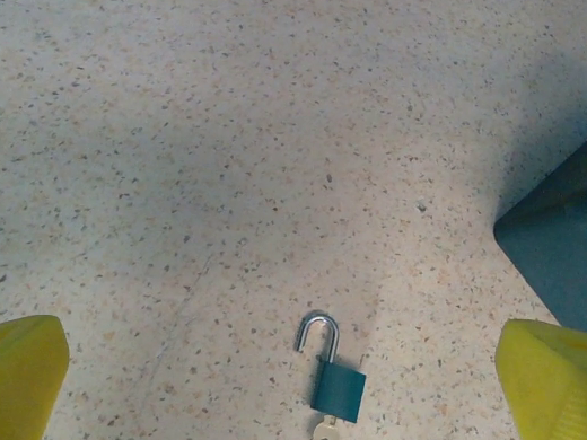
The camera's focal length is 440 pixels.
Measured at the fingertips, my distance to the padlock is 6.2 in.
